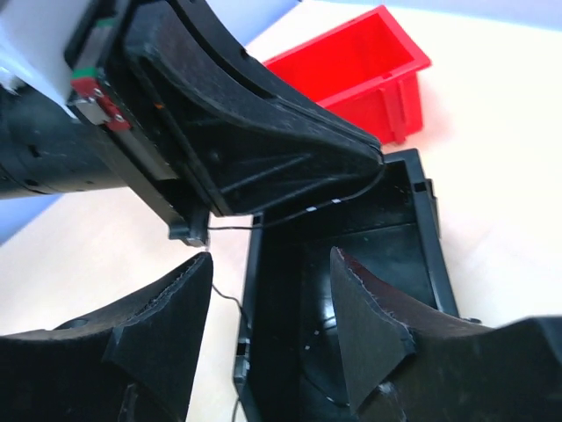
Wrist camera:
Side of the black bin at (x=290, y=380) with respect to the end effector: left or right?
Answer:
Right.
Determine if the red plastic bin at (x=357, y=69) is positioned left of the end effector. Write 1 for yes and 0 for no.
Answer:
0
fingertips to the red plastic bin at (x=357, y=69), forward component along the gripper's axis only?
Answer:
Approx. 28.4cm.
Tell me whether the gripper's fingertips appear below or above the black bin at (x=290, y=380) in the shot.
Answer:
Above.
